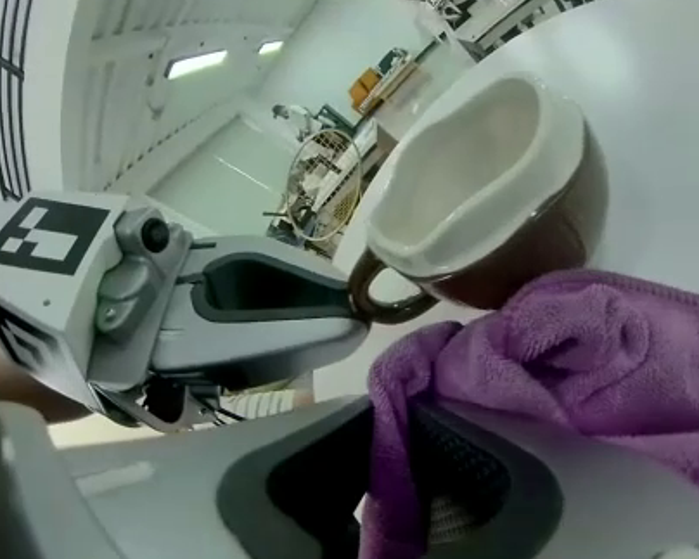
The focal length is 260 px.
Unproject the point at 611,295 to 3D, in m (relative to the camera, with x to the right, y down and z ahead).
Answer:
(0.097, 0.007, 0.069)

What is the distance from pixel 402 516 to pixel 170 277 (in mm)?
161

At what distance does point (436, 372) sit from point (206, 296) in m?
0.12

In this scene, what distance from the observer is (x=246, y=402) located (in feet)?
2.72

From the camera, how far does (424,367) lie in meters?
0.10

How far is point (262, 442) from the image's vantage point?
2.69 inches

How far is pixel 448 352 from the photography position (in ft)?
0.33

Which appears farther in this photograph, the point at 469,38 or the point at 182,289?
the point at 469,38

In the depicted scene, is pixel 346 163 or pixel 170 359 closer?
pixel 170 359

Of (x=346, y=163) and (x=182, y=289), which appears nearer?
(x=182, y=289)

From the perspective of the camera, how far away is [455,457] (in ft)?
0.23

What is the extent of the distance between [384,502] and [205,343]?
0.10 meters

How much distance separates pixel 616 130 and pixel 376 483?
0.747ft

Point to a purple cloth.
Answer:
[656,366]

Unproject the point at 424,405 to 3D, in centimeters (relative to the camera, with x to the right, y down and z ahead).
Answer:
(2.7, 4.9, 9.2)

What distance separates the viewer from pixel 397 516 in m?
0.09

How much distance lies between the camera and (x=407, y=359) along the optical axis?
0.10m

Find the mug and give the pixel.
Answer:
[492,205]

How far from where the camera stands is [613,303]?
0.222 ft
